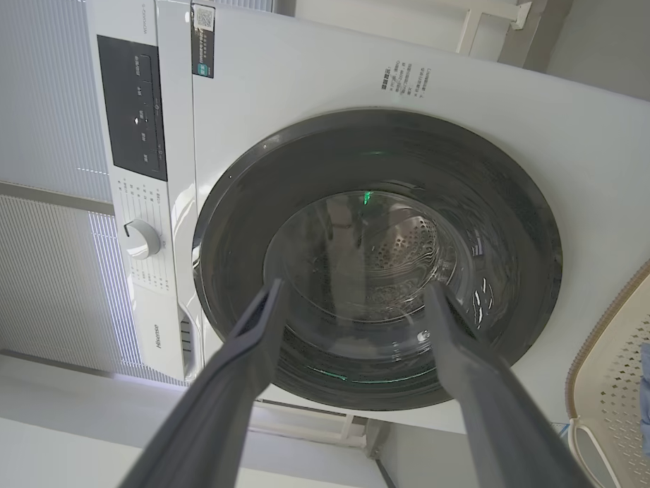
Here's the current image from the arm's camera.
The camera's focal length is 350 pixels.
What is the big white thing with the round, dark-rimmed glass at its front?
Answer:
It is a front-loading washing machine.
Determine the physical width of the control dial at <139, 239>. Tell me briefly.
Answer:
I'd estimate 5.1cm.
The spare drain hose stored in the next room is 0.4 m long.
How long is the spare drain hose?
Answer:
The spare drain hose is 0.4 m long.
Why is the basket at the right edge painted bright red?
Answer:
It isn't red; the basket at the right edge is a beige or cream color.
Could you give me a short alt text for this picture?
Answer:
A sideways view of a white front-loading washing machine with two dark gripper fingers reaching toward its round door.
